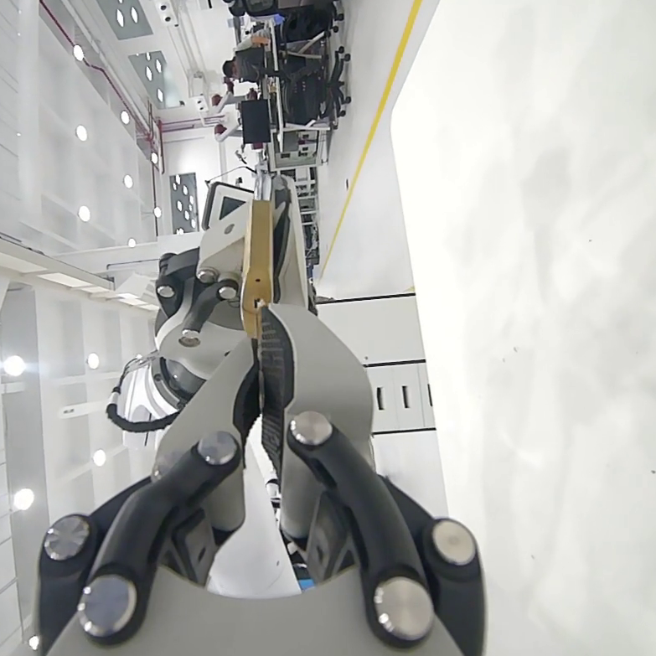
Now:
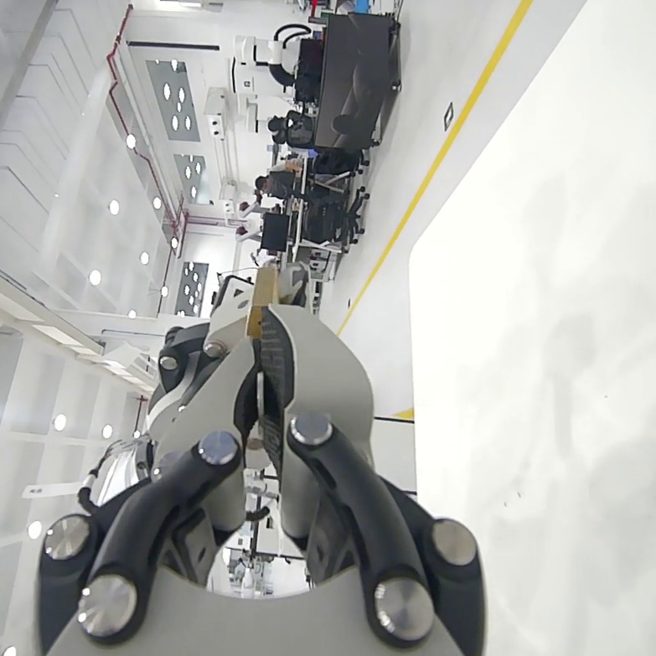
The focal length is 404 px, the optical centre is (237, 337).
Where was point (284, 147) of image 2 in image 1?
[246, 19]
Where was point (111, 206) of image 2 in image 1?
[78, 132]
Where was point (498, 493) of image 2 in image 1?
[496, 345]
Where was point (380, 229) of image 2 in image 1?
[367, 94]
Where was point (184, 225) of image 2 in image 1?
[160, 136]
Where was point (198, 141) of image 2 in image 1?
[151, 33]
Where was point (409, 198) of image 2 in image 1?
[394, 47]
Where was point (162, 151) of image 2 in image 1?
[114, 55]
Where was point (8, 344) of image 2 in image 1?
[22, 299]
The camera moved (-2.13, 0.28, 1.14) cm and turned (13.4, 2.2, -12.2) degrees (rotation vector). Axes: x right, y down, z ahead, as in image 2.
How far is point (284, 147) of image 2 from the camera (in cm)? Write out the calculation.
Same point in image 1: (246, 19)
Lens distortion: too large to triangulate
Depth ≈ 446.1 cm
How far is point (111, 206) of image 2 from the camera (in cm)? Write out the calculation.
Same point in image 1: (78, 132)
Lens distortion: small
With the camera's turn undone = (78, 132) rotated by (-13.4, -2.2, 12.2) degrees = (109, 210)
Disparity in y = 210 − 206 = 4 px, too small to triangulate
Depth ≈ 444.9 cm
